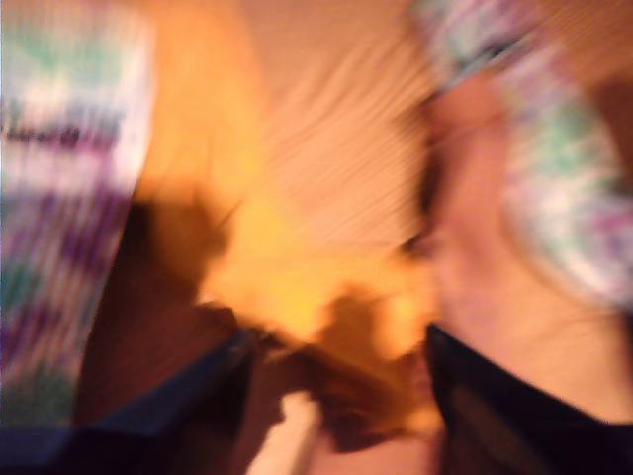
> I'd like the distance from the camera to the surface at (x=590, y=35).
Approx. 27.0 cm.
> Camera-to-surface at (x=310, y=113) range?
Approx. 19.4 cm.
> i need the depth for the surface at (x=252, y=401)
Approx. 16.2 cm.
